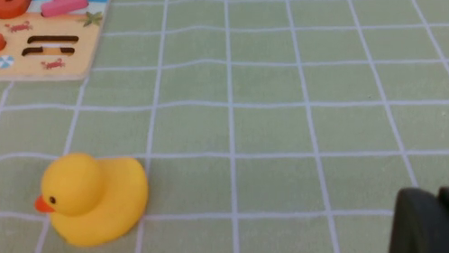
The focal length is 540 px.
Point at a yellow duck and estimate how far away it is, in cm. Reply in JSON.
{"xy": [94, 200], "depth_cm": 26.7}
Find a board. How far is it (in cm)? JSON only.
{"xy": [10, 19], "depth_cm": 40.7}
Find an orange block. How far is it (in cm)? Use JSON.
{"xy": [10, 1], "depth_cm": 41.1}
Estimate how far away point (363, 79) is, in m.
0.356
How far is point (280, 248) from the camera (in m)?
0.268
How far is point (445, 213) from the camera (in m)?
0.099
